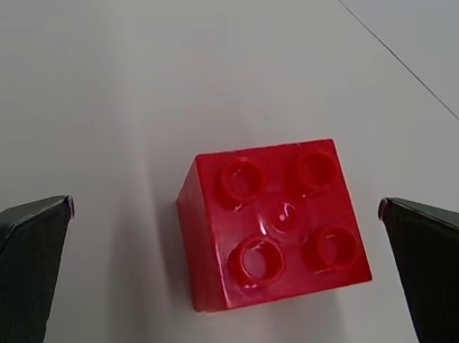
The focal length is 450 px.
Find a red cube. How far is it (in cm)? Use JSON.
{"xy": [267, 219], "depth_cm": 9.7}
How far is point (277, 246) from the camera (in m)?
0.09
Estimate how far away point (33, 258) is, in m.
0.08
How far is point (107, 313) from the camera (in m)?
0.11
